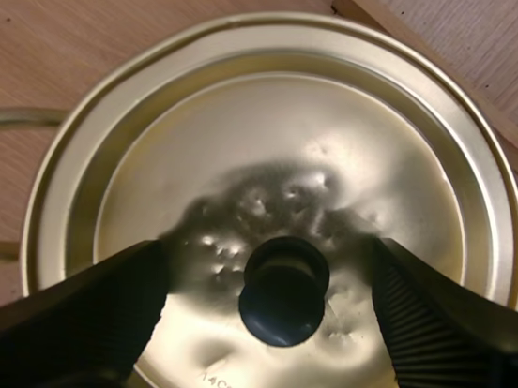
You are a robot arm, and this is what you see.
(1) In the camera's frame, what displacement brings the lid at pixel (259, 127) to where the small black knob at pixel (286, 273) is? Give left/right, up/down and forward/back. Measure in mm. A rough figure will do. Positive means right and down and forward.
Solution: [+11, +42, -25]
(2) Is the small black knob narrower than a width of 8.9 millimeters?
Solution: no
